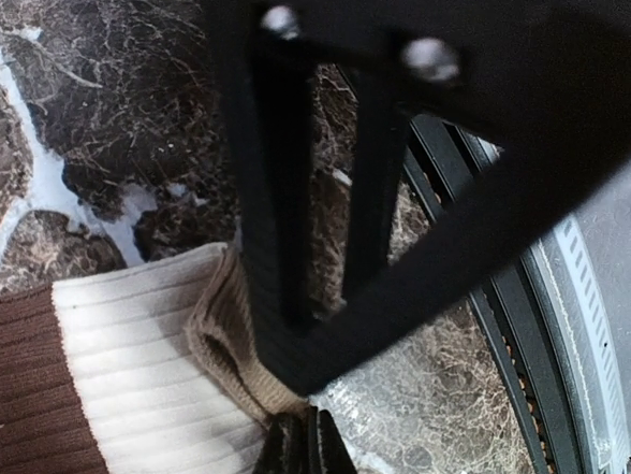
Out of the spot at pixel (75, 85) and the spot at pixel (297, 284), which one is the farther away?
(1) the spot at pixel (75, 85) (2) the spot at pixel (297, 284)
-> 1
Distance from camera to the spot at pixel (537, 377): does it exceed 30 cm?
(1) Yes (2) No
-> 2
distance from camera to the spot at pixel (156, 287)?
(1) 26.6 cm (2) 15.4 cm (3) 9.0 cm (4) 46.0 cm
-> 3
